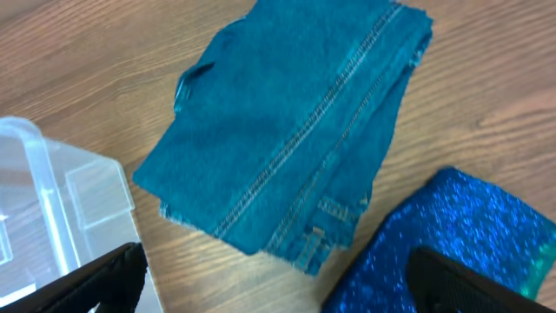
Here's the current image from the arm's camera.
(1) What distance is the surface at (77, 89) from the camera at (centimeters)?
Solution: Approximately 37.7 cm.
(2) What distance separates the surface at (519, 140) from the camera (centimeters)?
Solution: About 31.9 cm.
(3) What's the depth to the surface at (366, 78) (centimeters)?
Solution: Approximately 28.2 cm.
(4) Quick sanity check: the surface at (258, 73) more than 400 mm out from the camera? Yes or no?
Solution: No
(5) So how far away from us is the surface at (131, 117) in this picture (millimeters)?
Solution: I'd say 365 mm.
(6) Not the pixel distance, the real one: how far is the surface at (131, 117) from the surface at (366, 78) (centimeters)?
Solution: Estimated: 29.2 cm.
